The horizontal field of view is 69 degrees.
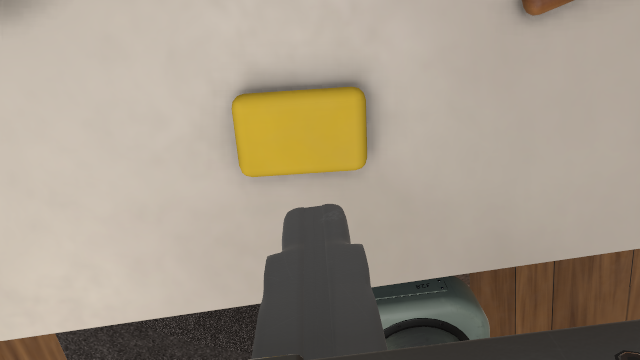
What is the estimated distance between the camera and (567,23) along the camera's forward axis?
410 millimetres

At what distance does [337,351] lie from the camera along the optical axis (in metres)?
0.092

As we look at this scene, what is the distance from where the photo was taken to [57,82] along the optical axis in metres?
0.417

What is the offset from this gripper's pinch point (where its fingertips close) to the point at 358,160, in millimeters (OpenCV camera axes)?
(36, -36, 262)

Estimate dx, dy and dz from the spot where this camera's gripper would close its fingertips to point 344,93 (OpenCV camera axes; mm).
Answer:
(22, -93, 242)

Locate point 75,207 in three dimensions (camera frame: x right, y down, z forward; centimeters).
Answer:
(-24.2, 2.7, 46.2)

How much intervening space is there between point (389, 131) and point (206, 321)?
132.5 cm

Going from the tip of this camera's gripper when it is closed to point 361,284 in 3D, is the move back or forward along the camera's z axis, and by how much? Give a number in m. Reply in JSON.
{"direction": "back", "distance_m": 0.050}

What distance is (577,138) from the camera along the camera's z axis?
17.71 inches

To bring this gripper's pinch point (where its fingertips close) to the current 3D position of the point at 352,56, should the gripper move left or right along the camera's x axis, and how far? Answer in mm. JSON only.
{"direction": "right", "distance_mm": 30}

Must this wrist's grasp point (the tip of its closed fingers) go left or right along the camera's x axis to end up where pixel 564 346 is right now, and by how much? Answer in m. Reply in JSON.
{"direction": "right", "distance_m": 0.038}

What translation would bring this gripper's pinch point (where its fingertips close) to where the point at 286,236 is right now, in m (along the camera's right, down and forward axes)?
(-0.009, -0.001, -0.021)

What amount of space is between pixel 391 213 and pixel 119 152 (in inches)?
10.68

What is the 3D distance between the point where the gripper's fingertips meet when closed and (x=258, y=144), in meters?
0.263

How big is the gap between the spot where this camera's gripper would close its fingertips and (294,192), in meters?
0.301

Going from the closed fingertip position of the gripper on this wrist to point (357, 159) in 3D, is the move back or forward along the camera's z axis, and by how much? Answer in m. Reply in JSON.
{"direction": "forward", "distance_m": 0.261}

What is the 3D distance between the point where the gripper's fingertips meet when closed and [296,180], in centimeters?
29.6

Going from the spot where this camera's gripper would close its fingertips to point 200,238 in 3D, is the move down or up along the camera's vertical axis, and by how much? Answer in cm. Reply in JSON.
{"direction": "down", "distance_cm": 4.2}

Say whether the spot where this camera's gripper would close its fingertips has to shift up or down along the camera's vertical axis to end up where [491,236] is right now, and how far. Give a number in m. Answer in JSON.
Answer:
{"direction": "down", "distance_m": 0.041}

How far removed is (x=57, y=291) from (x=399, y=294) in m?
0.429
